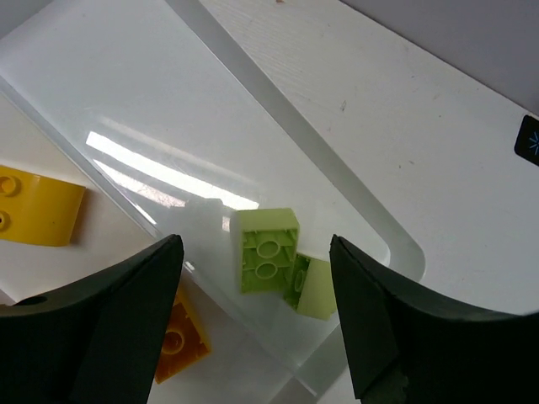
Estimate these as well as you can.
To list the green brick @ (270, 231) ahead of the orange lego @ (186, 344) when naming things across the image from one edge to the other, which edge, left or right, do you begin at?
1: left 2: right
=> 2
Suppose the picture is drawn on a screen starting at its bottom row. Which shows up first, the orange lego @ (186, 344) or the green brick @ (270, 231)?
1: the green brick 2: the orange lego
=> 2
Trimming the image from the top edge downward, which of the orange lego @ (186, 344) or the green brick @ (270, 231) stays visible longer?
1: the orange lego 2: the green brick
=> 1
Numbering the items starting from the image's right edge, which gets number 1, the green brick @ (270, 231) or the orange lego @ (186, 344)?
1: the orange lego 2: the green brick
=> 2
